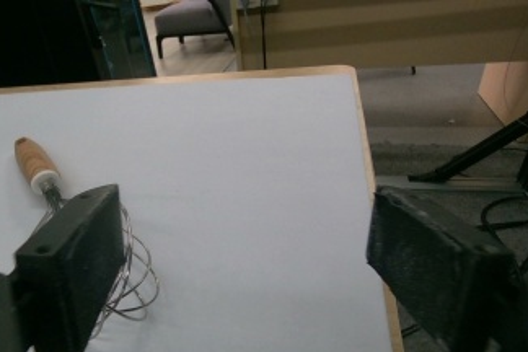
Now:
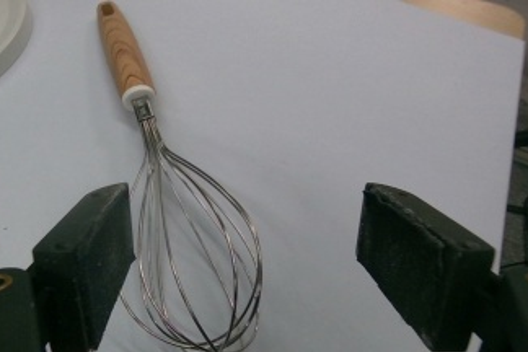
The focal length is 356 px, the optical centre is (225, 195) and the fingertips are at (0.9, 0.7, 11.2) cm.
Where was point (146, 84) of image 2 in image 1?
[50, 169]
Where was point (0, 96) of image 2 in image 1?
out of view
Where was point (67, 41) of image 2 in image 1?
out of view
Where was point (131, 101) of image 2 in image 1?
[38, 185]
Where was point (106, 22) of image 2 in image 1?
[19, 147]
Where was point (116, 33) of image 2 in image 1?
[26, 150]
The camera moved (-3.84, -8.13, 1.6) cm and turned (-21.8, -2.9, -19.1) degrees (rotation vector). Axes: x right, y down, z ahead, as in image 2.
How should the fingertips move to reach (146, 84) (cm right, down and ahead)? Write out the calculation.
In image 1: (50, 169)
Lens distortion: small
Without the rotation = (50, 169) rotated by (21.8, 2.9, 19.1) degrees = (93, -37)
Parallax in y = -37 - 84 = -121 px
Pixels from centre = -37 - 195 = -232 px
Depth = (focal length * move down - pixels from centre * move ahead) / parallax = (356 * (-8.13) - (-232) * 1.6) / (-121) = (-2894.28 - (-371.2)) / (-121) = -2523.08 / (-121) = 20.9 cm
Right of the camera = (x - centre x) * depth / focal length = (146 - 225) * 20.9 / 356 = -4.6 cm
Down from the camera = (y - centre y) * depth / focal length = (84 - 195) * 20.9 / 356 = -6.5 cm
Offset = (right, down, depth) - fingertips = (-4.6, -6.5, 20.9) - (0.9, 0.7, 11.2) = (-5.5, -7.2, 9.7) cm
Between the fingers? no
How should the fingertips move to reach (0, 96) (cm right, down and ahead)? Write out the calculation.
In image 1: out of view, so can't triangulate
Estimated depth ≈ 22.7 cm
Right of the camera ≈ -14.5 cm
Down from the camera ≈ -6.3 cm
Offset = (right, down, depth) - fingertips = (-14.5, -6.3, 22.7) - (0.9, 0.7, 11.2) = (-15.4, -7.0, 11.5) cm
Between the fingers? no
